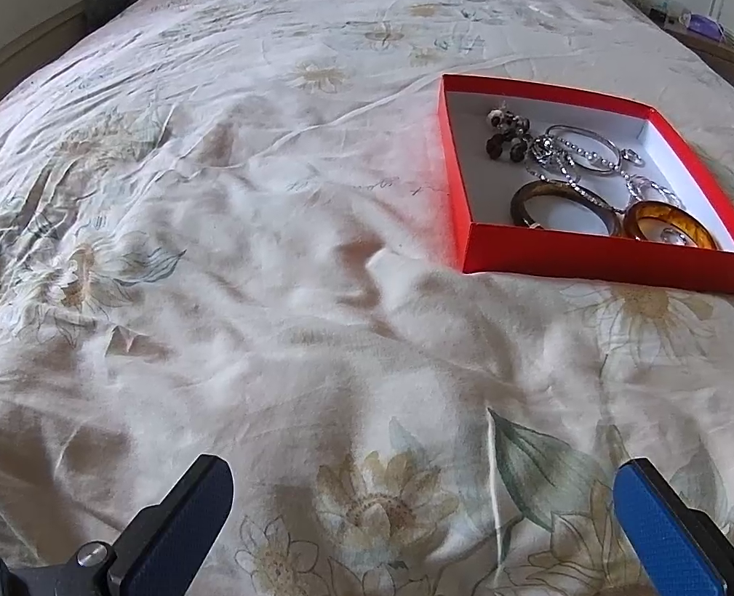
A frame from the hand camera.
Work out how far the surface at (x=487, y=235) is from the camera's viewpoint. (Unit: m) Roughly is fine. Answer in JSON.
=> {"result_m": 0.21}
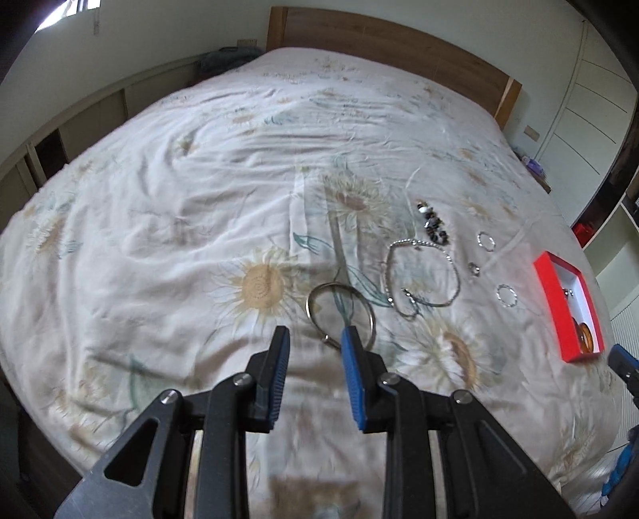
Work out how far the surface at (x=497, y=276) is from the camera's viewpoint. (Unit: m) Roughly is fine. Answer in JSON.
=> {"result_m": 0.30}
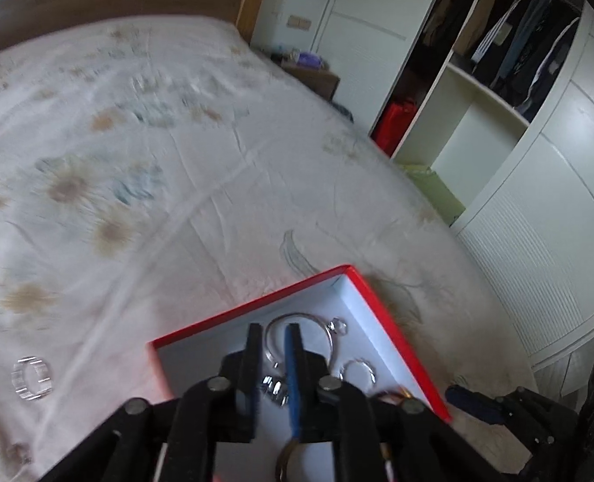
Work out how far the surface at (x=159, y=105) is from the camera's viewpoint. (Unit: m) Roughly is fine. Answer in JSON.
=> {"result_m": 0.44}
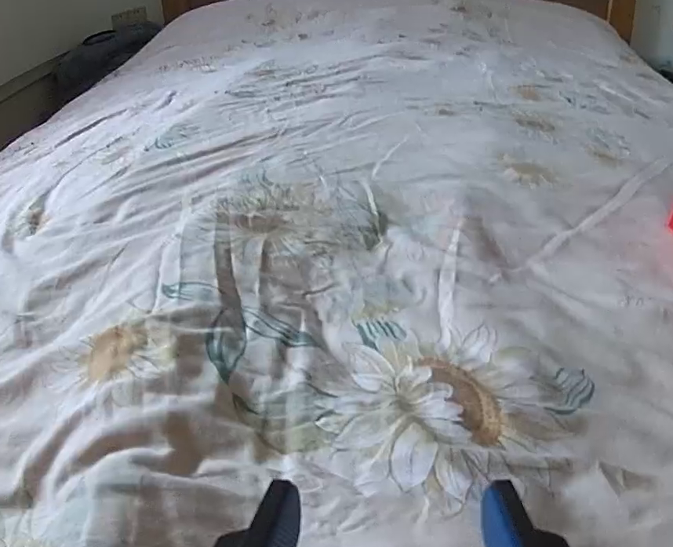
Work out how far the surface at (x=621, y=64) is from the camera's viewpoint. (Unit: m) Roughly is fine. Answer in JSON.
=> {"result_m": 1.09}
